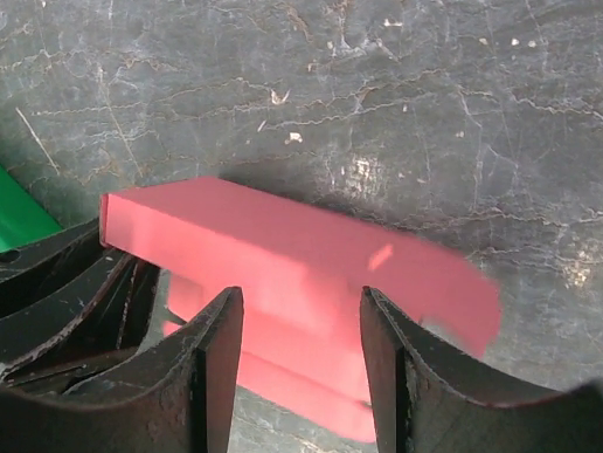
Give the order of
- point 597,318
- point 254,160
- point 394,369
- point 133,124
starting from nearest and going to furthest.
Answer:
point 394,369 → point 597,318 → point 254,160 → point 133,124

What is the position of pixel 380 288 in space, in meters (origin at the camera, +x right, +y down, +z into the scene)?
(0.029, 0.023, 0.167)

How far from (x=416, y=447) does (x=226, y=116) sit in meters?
0.237

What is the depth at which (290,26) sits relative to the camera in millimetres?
251

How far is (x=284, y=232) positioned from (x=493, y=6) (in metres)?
0.137

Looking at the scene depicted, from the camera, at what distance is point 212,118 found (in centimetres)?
28.3

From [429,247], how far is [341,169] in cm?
6.3

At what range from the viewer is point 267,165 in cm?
27.0

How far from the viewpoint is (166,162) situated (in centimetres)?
30.5

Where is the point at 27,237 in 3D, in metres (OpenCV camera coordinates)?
(-0.195, 0.008, 0.325)

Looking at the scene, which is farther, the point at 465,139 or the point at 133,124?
the point at 133,124

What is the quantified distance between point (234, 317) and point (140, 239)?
3.77 inches

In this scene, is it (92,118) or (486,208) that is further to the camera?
(92,118)

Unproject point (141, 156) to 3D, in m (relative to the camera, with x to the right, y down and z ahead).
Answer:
(-0.109, -0.048, 0.314)

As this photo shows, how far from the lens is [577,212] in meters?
0.200

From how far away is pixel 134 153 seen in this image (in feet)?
1.038

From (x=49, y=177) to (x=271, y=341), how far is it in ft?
0.891

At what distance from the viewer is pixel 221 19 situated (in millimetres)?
271

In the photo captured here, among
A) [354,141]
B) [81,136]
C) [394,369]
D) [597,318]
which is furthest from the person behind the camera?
[81,136]

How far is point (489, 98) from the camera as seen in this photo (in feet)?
0.690

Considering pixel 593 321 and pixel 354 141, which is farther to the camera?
pixel 354 141

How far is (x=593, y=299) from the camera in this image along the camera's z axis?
7.91 inches

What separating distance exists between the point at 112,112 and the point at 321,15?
6.52 inches
